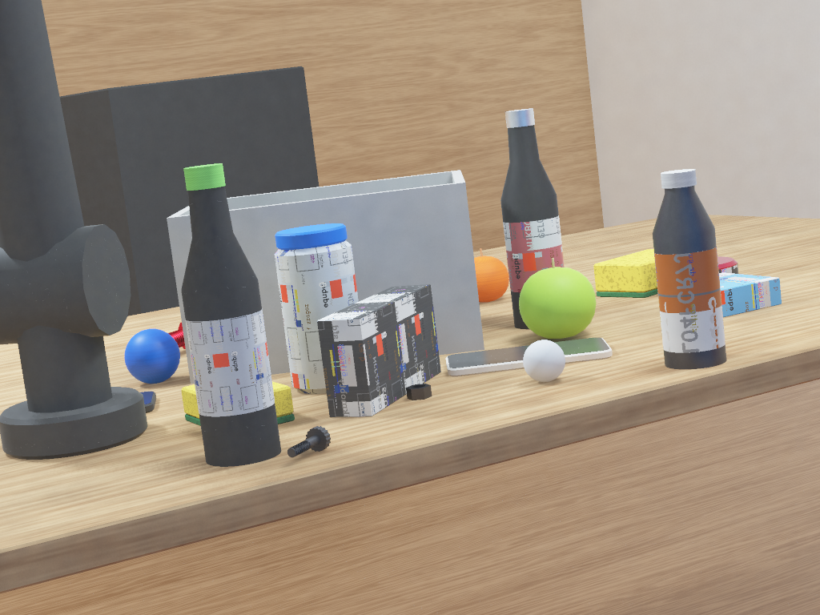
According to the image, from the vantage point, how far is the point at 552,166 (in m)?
6.197

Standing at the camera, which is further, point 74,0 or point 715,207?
point 715,207

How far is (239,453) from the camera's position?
116.5 cm

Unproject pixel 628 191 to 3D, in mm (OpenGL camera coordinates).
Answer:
(903, 479, -6238)

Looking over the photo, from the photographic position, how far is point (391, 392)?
132.0 cm

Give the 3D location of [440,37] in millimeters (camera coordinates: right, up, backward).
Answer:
(119, 1041, -5812)

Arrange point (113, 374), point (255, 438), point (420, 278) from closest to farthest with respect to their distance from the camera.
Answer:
point (255, 438)
point (420, 278)
point (113, 374)

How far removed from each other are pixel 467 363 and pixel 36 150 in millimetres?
441

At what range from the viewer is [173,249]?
1510 mm

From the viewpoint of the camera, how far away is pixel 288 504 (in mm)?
1111

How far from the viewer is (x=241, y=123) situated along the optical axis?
136.18 inches

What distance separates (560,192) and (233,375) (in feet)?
16.914

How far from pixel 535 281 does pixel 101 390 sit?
0.456m

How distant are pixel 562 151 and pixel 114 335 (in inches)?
175.93

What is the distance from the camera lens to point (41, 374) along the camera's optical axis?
1.282 meters

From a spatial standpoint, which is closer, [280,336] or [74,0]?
[280,336]

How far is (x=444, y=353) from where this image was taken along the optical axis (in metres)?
1.524

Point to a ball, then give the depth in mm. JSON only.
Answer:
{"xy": [152, 355], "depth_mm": 1526}
